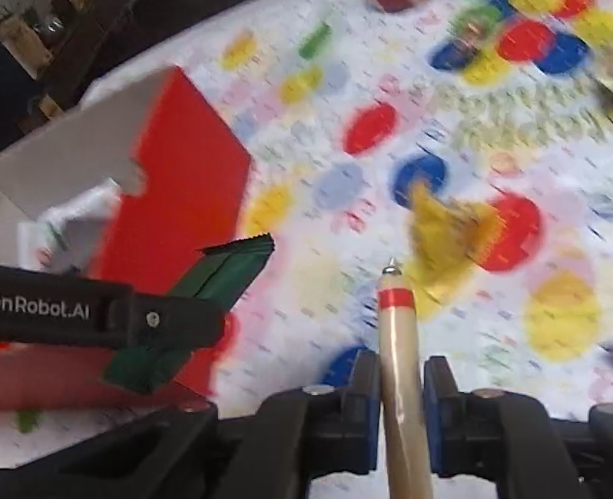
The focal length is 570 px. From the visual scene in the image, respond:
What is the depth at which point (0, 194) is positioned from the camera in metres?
0.526

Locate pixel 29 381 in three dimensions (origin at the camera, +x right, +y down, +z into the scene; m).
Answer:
(-0.193, 0.089, 0.354)

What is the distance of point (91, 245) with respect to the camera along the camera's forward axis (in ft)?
1.536

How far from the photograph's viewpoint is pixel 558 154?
313 mm

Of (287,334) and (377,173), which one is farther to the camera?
(377,173)

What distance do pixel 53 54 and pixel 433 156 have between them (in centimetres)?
270.3

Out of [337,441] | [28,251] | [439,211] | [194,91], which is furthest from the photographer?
[28,251]

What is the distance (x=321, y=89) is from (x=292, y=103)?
28 mm

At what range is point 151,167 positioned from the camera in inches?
13.69

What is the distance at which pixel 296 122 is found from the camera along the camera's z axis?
1.503 ft

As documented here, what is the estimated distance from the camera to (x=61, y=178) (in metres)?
0.504

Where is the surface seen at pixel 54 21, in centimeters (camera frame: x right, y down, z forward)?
(-137.2, -116.3, 265.4)

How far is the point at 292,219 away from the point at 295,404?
11.83 inches

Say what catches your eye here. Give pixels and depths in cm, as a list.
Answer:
- yellow packet (449,232): 32.2 cm
- beige sausage stick (399,347): 13.6 cm
- red box (184,171): 37.6 cm

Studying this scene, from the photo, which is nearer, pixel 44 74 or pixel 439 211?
pixel 439 211

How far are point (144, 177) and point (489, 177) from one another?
0.689 feet

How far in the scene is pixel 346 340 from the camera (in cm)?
31.9

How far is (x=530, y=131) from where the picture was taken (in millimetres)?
335
